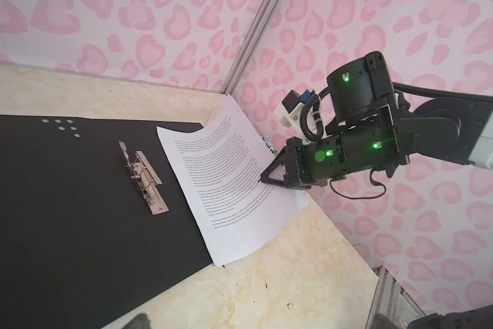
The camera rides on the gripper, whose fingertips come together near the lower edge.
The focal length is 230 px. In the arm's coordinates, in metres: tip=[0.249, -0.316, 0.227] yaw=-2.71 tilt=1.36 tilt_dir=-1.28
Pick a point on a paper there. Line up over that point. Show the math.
Paper there: at (242, 210)
Spot straight below the gripper: below the image
Gap right in the image: about 0.085 m
Gap up in the image: about 0.265 m
Image right, in the arm's axes = (cos(yaw), sin(yaw)) = (cos(-2.71), sin(-2.71)) = (-0.908, -0.418)
Image up, in the arm's axes = (-sin(yaw), cos(yaw)) = (0.418, -0.908)
Move = gap right * image right + gap up * image up = 0.085 * (-0.908, -0.418) + 0.265 * (0.418, -0.908) = (0.034, -0.276) m
Target = tip + move = (0.249, -0.316) + (0.034, -0.276) = (0.283, -0.592) m
Length of the move = sqrt(0.034^2 + (-0.276)^2) = 0.278 m
Lined up already (within 0.02 m)? 0.278 >= 0.02, so no
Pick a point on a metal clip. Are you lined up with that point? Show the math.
Metal clip: at (141, 170)
Spot straight below the gripper: below the image
Gap right in the image: about -0.095 m
Gap up in the image: about 0.265 m
Image right, in the arm's axes = (cos(yaw), sin(yaw)) = (cos(-2.71), sin(-2.71)) = (-0.908, -0.418)
Image up, in the arm's axes = (-sin(yaw), cos(yaw)) = (0.418, -0.908)
Move = gap right * image right + gap up * image up = -0.095 * (-0.908, -0.418) + 0.265 * (0.418, -0.908) = (0.197, -0.201) m
Target = tip + move = (0.249, -0.316) + (0.197, -0.201) = (0.446, -0.517) m
Length of the move = sqrt(0.197^2 + (-0.201)^2) = 0.281 m
Lined up (within 0.02 m)? 0.281 >= 0.02, so no
